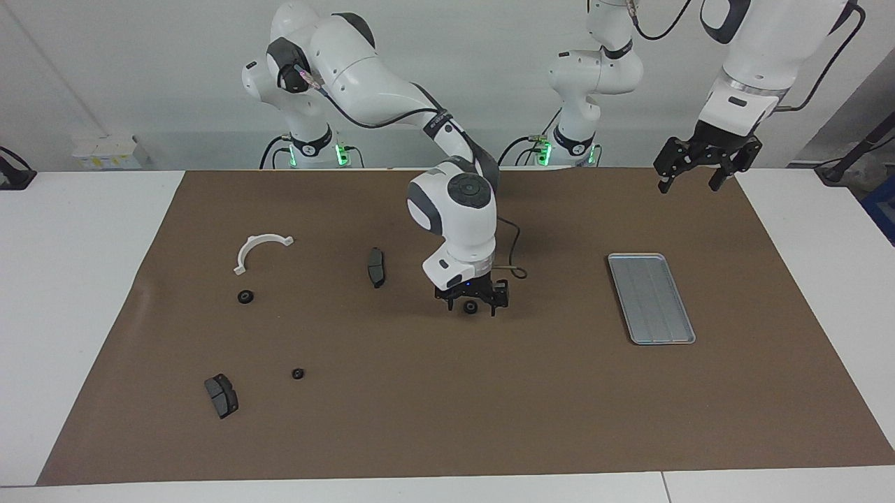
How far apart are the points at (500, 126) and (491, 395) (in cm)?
136.3
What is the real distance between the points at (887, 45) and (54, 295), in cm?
287.3
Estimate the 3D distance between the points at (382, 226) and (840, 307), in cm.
112.0
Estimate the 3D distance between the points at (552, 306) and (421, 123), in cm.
50.6
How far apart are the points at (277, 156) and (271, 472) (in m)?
0.987
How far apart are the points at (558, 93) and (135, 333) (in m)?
1.184
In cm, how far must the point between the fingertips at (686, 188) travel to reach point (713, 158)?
7.7
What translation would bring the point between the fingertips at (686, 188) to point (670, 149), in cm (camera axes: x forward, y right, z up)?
-7.5, -6.8, 5.1
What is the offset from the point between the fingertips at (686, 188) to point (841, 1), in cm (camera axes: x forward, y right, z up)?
-27.0, 1.8, 16.5
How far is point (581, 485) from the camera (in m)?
0.776
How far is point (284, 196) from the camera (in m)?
1.178
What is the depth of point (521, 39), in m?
1.590
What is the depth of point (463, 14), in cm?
150.1
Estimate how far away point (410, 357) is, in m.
0.914
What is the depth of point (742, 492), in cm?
77.8
